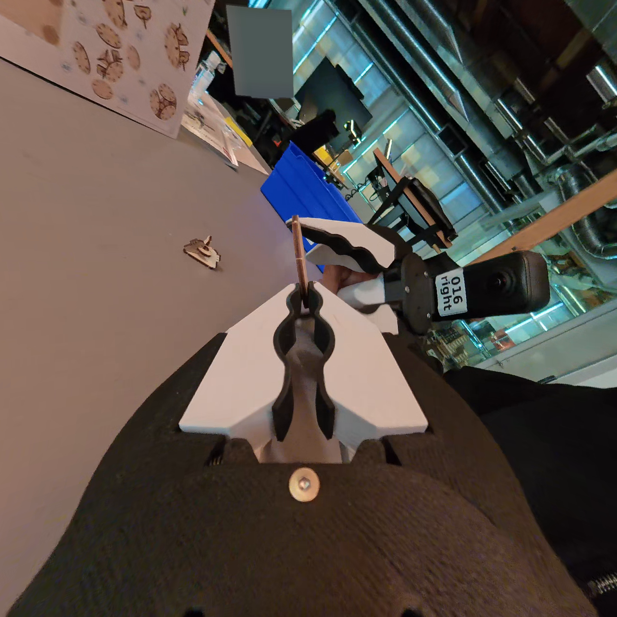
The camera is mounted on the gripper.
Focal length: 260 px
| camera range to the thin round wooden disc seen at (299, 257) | 13.2 cm |
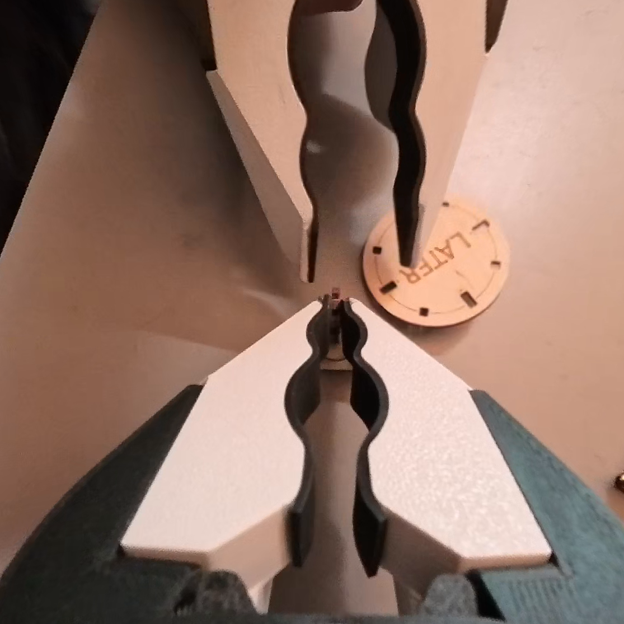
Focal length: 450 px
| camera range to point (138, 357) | 16.0 cm |
